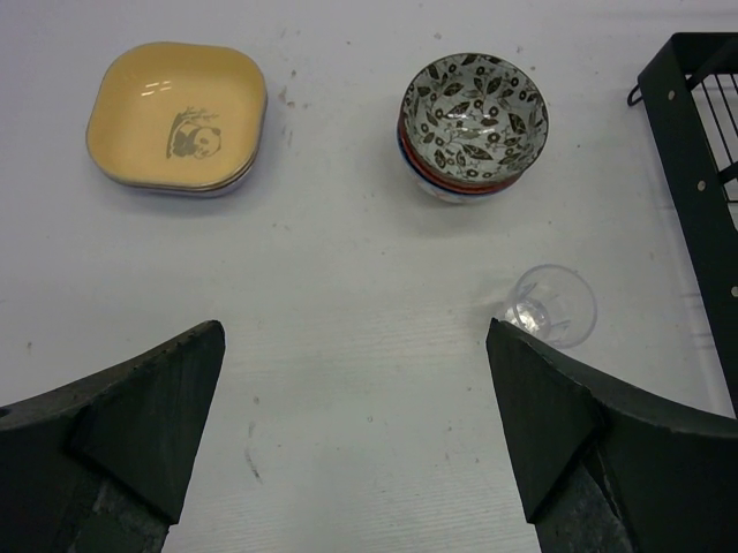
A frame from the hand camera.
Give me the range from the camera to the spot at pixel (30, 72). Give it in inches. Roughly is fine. 17 in
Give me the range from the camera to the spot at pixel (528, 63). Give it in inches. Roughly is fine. 19 in
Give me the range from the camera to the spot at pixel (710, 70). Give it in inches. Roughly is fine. 15 in
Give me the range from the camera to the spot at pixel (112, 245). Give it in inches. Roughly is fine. 16 in
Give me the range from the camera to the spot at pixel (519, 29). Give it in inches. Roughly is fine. 20 in
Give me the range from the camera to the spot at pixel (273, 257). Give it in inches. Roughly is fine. 16 in
